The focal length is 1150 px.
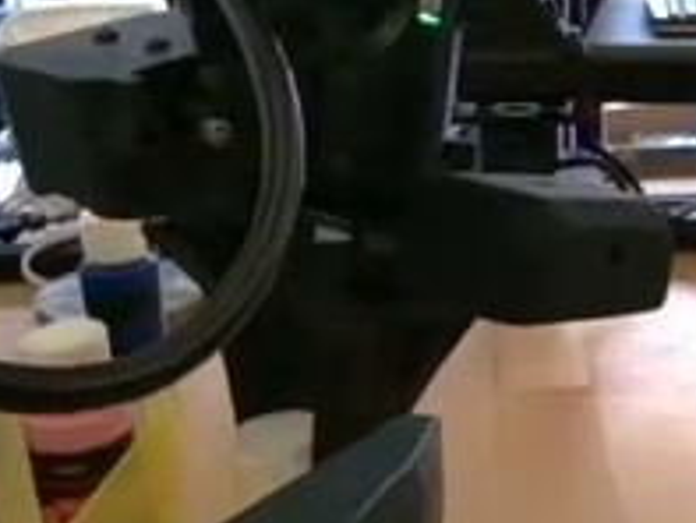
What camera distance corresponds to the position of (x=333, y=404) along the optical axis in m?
0.305

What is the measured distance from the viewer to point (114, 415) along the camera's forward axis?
1.332ft

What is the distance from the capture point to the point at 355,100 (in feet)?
0.909

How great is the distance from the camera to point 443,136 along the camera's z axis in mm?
289

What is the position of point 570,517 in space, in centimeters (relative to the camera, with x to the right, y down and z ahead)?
(8.9, 10.2, 44.7)

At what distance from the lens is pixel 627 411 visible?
0.529 metres

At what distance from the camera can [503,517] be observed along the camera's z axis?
453mm

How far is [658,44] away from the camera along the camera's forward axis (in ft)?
3.593

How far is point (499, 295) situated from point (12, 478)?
1.006 feet

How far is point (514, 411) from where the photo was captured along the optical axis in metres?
0.541

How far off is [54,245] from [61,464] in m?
0.375

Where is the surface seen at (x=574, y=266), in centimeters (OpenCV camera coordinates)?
(4.9, 0.1, 24.4)

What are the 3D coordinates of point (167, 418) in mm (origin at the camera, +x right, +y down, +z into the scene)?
(-61, 56, 432)

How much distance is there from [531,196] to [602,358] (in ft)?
1.183

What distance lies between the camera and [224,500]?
1.611 ft

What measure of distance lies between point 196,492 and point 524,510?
139 mm

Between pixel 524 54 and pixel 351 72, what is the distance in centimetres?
43.5

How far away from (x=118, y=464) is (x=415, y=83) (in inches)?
7.53
